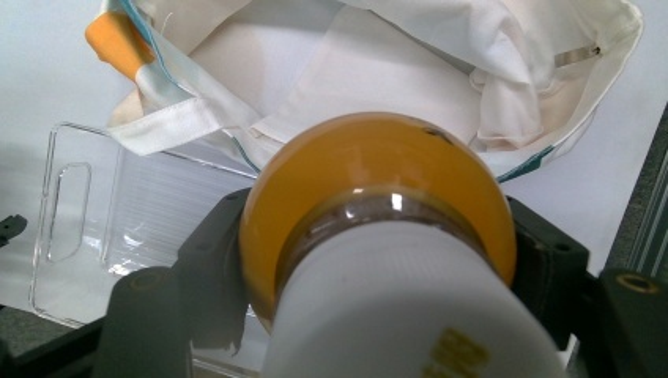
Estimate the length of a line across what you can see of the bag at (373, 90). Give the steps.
Real size ≈ 28.5 cm
Edge pixels: (136, 90), (605, 90)
Size in the image = 605 - 136 = 469 px
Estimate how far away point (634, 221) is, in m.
0.942
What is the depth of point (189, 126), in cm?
20.5
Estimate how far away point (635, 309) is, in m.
0.061
